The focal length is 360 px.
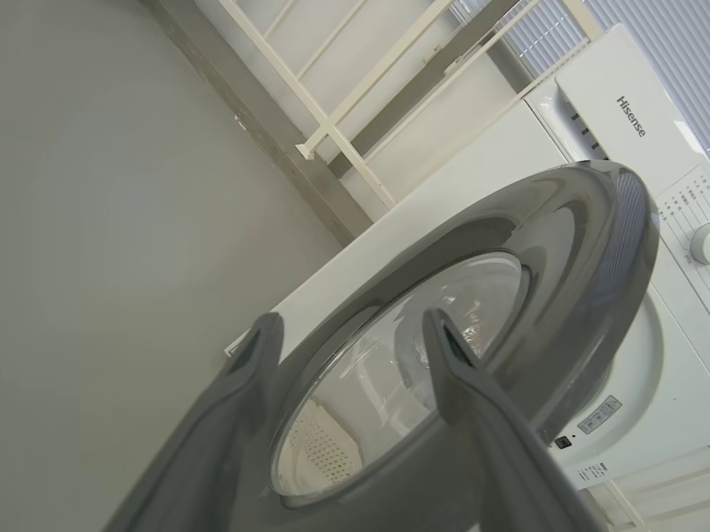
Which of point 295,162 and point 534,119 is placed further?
point 295,162

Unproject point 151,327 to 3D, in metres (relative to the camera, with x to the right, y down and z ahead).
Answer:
(-0.366, 0.112, 0.654)

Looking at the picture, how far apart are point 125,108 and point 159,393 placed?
0.733 m

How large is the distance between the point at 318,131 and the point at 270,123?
0.168 meters

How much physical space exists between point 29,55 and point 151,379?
2.594 ft

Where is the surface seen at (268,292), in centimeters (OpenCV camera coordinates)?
(-21.7, 6.6, 91.0)

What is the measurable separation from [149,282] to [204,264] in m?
0.138

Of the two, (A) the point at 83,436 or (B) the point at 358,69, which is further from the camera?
(B) the point at 358,69

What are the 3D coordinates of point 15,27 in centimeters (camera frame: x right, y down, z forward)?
(-78.7, -55.3, 78.1)

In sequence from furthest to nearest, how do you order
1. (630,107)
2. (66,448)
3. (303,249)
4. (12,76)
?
(303,249) → (12,76) → (66,448) → (630,107)

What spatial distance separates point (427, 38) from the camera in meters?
1.110

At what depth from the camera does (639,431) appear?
0.509 meters

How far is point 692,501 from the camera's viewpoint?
1.075 meters

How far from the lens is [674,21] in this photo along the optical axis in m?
0.894

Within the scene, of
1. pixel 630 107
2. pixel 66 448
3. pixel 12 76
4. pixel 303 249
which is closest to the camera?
pixel 630 107

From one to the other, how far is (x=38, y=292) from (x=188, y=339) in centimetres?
24.4

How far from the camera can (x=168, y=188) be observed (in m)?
0.870

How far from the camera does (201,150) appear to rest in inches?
40.49

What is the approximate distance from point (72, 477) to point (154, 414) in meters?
0.132

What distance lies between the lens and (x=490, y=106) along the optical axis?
1140 mm

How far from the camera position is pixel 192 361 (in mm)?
674

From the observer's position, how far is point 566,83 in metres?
0.382

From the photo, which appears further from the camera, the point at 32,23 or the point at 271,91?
the point at 271,91
